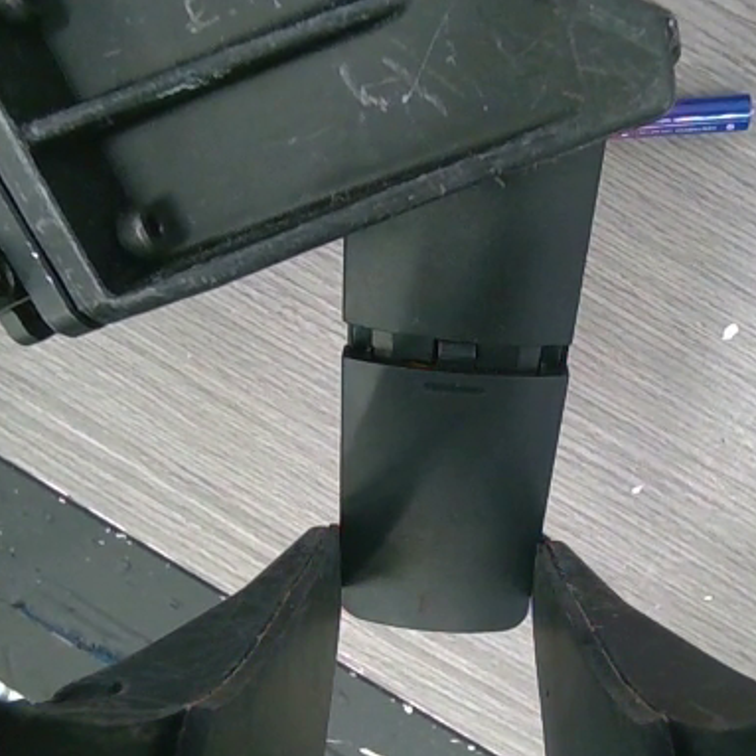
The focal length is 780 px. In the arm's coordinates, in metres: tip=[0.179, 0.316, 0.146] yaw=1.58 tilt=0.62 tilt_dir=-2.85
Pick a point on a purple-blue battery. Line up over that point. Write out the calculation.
Purple-blue battery: pixel (695, 115)
Going straight down, the gripper lands at: (436, 554)
Error right in the image ≈ 0.052 m
Error up in the image ≈ 0.095 m
Image right, in the arm's axes = (cos(yaw), sin(yaw)) = (cos(1.58), sin(1.58)) = (-0.009, 1.000)
Image up, in the arm's axes = (-sin(yaw), cos(yaw)) = (-1.000, -0.009)
Move = error right × image right + error up × image up = 0.052 × (-0.009, 1.000) + 0.095 × (-1.000, -0.009) = (-0.095, 0.051) m
Target = tip + move = (0.179, 0.316) + (-0.095, 0.051) = (0.084, 0.367) m
Length of the move = √((-0.095)² + 0.051²) = 0.108 m
Lined up already (within 0.02 m)? 0.108 ≥ 0.02, so no
